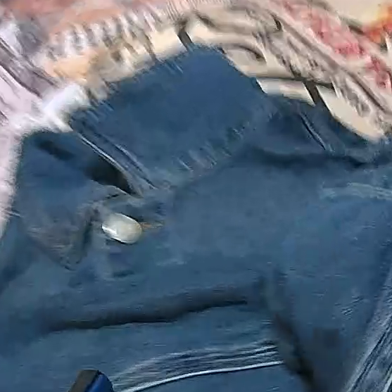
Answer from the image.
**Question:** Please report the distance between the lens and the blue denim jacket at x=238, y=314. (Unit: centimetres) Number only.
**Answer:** 21.0

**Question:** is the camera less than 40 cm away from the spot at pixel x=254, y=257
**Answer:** Yes.

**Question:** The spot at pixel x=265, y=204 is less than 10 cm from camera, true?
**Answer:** No.

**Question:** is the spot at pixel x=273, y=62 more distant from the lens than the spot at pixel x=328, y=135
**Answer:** Yes.

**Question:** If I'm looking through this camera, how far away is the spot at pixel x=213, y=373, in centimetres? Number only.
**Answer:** 19.0

